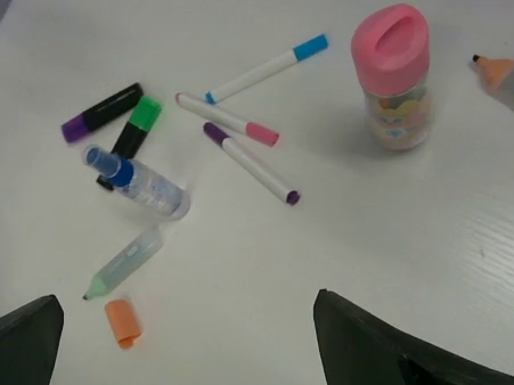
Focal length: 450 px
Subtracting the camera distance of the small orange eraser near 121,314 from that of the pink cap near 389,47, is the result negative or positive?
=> Negative.
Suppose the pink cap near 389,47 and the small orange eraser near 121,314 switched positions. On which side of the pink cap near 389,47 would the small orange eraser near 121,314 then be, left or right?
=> Right.
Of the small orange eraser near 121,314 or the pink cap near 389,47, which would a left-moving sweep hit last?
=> The small orange eraser.
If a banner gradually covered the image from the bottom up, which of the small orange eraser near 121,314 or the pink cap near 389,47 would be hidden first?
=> The small orange eraser.
